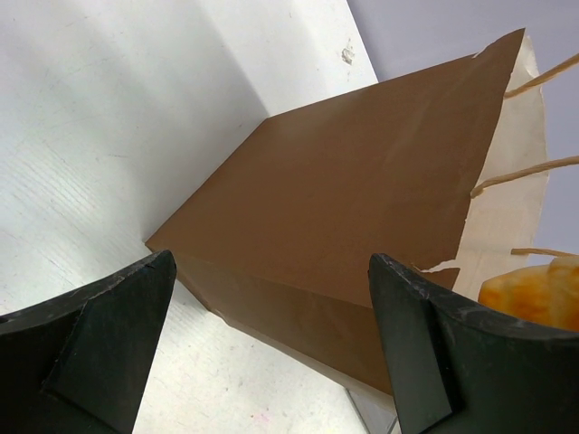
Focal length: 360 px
- Report the depth value at the spot at pixel (535, 126). I need it in centimeters. Leave out the unit.
= 23.9
- How far is the spot at pixel (535, 126) to the spot at pixel (152, 402), in centimeters? Leave out the unit.
= 40.4
- Tell me the distance between the camera and the spot at pixel (449, 55). I need it in centimeters. Leave out the unit.
= 51.1
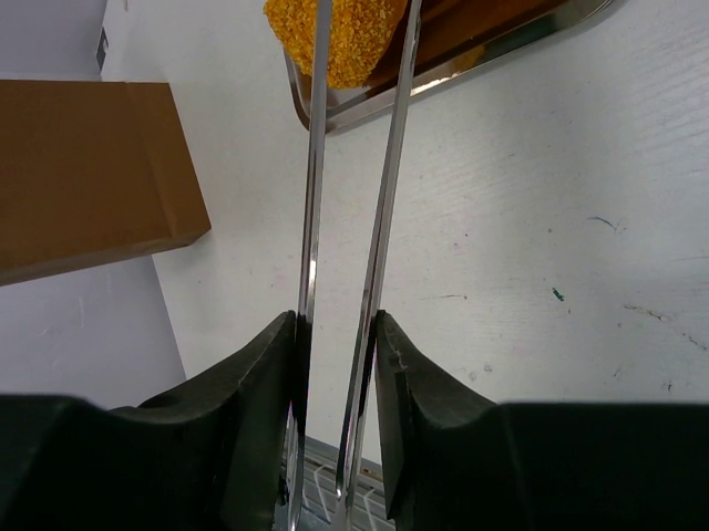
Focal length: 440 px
- Report the depth value at the spot at pixel (581, 289). I need it in centimeters. Leave out the unit.
= 22.1
- How far is the spot at pixel (581, 289) to the spot at pixel (301, 127), in centimeters? Leave out the unit.
= 26.1
- Tell me the distance between the camera and the spot at pixel (373, 158). I need it in centimeters. Leave out the unit.
= 31.7
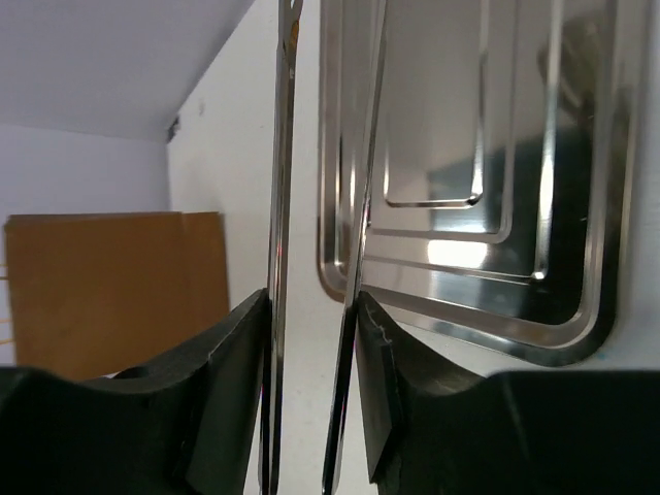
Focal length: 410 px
- Report the depth value at the spot at pixel (96, 100). I need it in centimeters. Leave out the unit.
= 76.9
- How far is the spot at pixel (571, 54) to the spot at pixel (131, 58), in centimeters? Leave out the unit.
= 66.0
- Tell me the distance between the camera and the spot at pixel (237, 310). I need it in centimeters. Leave out the unit.
= 11.8
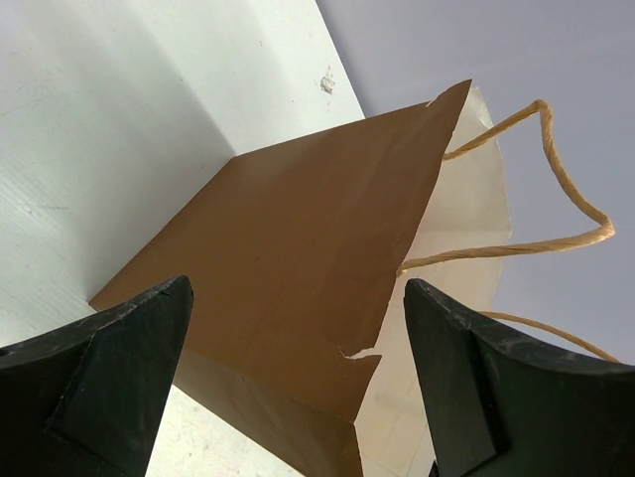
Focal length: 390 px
- Report the depth value at the spot at pixel (78, 201). I need it in centimeters. Leave out the unit.
= 32.0
- How far is the spot at pixel (583, 143) to the spot at pixel (286, 21), in centimeters? Leave out the unit.
= 40.3
- Tell me the distance between the camera and the spot at pixel (613, 141). I need it in centimeters. Leave out the unit.
= 46.5
